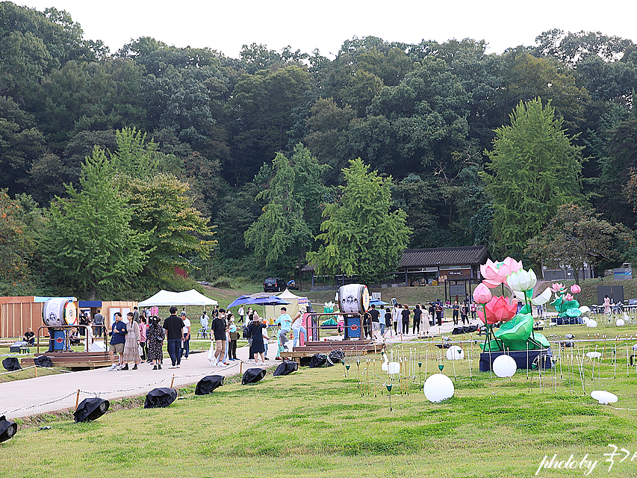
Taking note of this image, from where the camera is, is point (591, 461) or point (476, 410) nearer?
point (591, 461)

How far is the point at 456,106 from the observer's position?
58028 millimetres

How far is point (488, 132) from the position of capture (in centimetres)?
6048

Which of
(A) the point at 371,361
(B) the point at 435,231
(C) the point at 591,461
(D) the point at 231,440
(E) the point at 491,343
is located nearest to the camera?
(C) the point at 591,461

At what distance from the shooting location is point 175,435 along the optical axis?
7838 mm

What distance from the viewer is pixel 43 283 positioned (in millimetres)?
38056

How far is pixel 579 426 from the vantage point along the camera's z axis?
6.90 meters

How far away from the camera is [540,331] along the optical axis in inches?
966

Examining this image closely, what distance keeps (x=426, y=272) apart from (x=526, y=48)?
1031 inches

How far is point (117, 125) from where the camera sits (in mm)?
62731

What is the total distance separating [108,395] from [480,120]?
55.0 metres

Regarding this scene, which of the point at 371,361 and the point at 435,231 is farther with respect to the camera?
the point at 435,231

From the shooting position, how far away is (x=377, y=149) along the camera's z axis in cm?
5953

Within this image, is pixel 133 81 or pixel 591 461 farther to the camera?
pixel 133 81

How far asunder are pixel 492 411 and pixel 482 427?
854mm

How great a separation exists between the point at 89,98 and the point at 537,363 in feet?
186

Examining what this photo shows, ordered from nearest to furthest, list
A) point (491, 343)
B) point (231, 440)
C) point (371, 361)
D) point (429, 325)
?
point (231, 440)
point (491, 343)
point (371, 361)
point (429, 325)

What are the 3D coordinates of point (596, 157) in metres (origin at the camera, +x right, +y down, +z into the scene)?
(22.22, -6.54, 56.12)

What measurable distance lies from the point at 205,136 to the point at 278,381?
5539cm

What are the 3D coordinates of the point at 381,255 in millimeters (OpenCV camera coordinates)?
(4459, 1127, 49381)

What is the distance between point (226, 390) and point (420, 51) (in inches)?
2407

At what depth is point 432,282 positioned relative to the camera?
4992 cm

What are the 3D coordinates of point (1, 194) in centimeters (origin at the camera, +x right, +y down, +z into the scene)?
(-1664, -234, 3707)
